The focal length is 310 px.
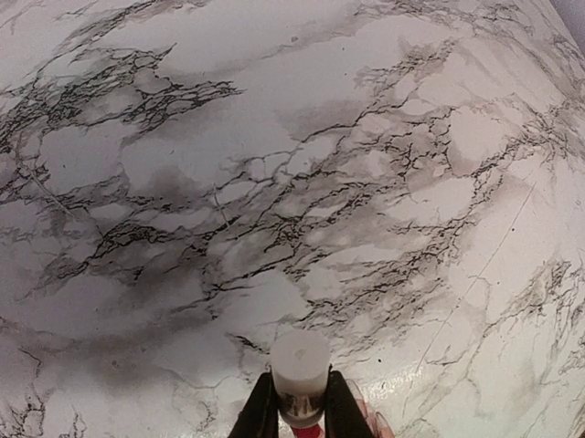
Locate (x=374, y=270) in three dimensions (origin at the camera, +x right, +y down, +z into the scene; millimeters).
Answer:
(41, 25, 163)

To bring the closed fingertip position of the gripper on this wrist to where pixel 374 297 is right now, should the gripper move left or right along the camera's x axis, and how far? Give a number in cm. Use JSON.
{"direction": "right", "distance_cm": 4.0}

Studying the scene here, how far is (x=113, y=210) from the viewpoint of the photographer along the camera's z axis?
14.0 cm

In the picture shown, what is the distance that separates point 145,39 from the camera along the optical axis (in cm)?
15.7

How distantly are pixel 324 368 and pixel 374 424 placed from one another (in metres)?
0.110

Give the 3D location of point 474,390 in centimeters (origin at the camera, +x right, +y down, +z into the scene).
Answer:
(12.0, 11.2, 16.6)

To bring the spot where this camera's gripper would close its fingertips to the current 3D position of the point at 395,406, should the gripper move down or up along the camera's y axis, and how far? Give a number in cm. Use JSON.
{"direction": "down", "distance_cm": 5.3}

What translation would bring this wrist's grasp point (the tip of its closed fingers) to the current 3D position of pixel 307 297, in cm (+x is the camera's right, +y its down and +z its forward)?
(0.4, -1.6, 6.1)

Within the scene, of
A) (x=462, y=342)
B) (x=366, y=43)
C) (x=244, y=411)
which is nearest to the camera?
(x=244, y=411)

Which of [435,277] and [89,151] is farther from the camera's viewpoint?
[435,277]

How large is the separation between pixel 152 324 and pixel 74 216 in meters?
0.071

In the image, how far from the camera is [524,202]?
19.9 centimetres

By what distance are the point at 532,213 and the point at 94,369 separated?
315 mm

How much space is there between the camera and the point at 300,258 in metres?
0.156

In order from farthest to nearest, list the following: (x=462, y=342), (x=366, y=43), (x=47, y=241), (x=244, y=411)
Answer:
(x=366, y=43) > (x=462, y=342) > (x=47, y=241) > (x=244, y=411)

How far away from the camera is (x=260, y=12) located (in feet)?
0.579

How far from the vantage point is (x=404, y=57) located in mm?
195

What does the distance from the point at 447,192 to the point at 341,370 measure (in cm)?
12.6

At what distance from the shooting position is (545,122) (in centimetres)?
22.6

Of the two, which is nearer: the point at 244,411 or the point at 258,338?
the point at 244,411

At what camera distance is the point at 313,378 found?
0.068 m

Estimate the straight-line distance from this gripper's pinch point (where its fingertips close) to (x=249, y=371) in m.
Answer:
0.059

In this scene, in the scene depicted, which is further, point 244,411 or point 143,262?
point 143,262

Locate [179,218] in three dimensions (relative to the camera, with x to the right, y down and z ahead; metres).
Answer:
(-0.059, -0.003, 0.147)

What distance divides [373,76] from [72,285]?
21.9 cm

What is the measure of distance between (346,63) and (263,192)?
0.106 m

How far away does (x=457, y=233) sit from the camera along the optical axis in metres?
0.179
